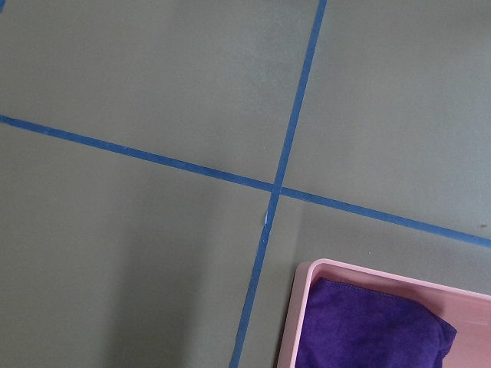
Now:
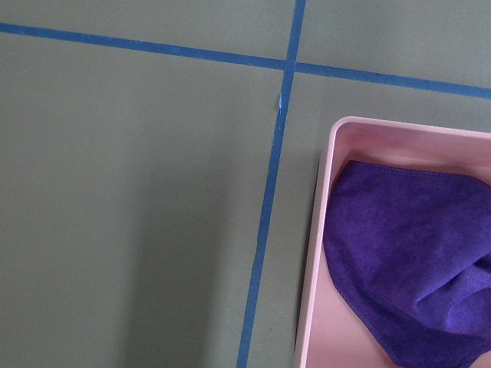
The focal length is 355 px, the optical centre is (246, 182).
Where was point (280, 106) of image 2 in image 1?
[265, 223]
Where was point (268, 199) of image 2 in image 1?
[248, 303]
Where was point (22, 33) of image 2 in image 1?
[43, 132]
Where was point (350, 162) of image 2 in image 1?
[320, 278]
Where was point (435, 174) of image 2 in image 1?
[388, 296]
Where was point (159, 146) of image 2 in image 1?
[156, 246]
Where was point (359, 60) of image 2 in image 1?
[333, 190]
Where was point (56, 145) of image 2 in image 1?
[60, 237]
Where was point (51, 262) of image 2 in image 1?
[39, 348]
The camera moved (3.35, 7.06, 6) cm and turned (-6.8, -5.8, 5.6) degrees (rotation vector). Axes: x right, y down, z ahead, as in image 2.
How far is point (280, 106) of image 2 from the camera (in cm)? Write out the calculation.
Same point in image 1: (265, 223)
Lens distortion: small
Corrected for the turn = (265, 223) rotated by (6.8, 5.8, -5.6) degrees = (303, 177)
Parallax in y = 177 - 106 = 71 px
Pixels from centre = 177 - 182 = -5 px
Depth = (focal length * move down - pixels from centre * move ahead) / parallax = (355 * 7.06 - (-5) * 6) / 71 = (2506.3 - (-30)) / 71 = 2536.3 / 71 = 35.7 cm
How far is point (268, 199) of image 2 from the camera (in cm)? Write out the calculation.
Same point in image 1: (248, 303)
Lens distortion: small
Corrected for the turn = (248, 303) rotated by (6.8, 5.8, -5.6) degrees = (293, 256)
Parallax in y = 256 - 199 = 57 px
Pixels from centre = 256 - 182 = 74 px
Depth = (focal length * move down - pixels from centre * move ahead) / parallax = (355 * 7.06 - 74 * 6) / 57 = (2506.3 - 444) / 57 = 2062.3 / 57 = 36.2 cm
